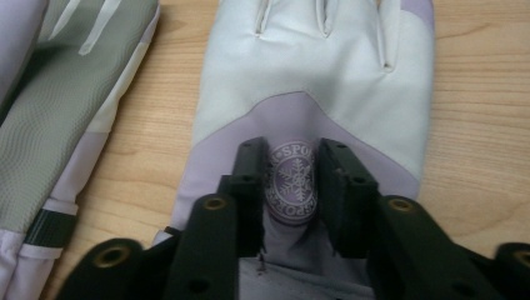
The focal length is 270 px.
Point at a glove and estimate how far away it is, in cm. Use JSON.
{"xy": [316, 71], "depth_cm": 11.3}
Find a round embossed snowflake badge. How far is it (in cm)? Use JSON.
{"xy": [291, 196], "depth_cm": 9.7}
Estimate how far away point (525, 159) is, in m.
0.120
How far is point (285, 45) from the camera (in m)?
0.117
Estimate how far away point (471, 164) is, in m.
0.123
